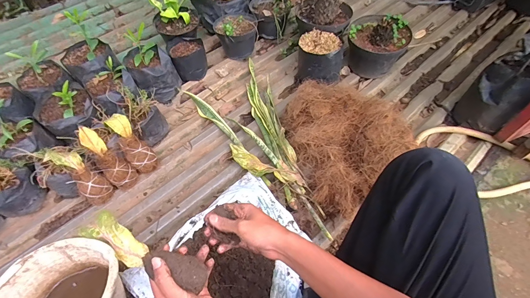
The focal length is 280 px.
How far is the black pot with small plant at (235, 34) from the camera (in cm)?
114.5
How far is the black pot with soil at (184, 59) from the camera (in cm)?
108.3
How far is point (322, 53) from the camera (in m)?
0.96
